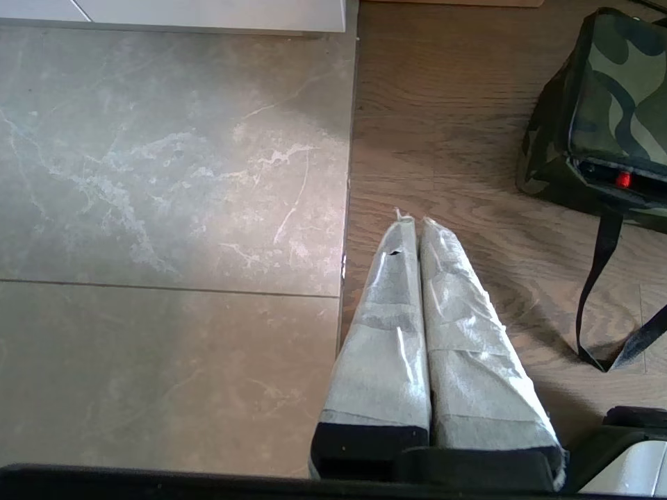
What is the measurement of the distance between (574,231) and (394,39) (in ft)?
1.398

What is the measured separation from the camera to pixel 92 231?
0.706 m

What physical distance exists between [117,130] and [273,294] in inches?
14.37

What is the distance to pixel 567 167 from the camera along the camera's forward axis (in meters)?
0.533

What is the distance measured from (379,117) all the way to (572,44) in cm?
34.9

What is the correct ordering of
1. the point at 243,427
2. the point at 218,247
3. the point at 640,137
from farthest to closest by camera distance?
the point at 218,247, the point at 243,427, the point at 640,137

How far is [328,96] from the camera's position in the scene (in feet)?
2.395

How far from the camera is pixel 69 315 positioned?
68.1cm

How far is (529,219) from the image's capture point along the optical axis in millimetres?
659

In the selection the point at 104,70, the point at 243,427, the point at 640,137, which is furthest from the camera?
the point at 104,70

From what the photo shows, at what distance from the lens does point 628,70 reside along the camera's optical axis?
505 millimetres

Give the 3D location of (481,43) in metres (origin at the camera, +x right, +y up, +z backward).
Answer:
(0.247, 0.344, -0.731)

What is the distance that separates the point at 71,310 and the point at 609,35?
0.810m

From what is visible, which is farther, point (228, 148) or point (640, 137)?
point (228, 148)

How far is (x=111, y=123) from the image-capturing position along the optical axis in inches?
29.26

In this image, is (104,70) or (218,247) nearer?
(218,247)

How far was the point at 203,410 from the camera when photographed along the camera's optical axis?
63.1 cm

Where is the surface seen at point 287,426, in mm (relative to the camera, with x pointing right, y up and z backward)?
(-61, -241, -615)

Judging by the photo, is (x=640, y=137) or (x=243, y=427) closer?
(x=640, y=137)

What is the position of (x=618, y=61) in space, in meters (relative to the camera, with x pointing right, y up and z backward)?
(0.342, 0.226, -0.509)

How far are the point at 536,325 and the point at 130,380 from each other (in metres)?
0.581

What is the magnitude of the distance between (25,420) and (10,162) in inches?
15.30

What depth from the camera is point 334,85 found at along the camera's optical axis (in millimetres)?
734
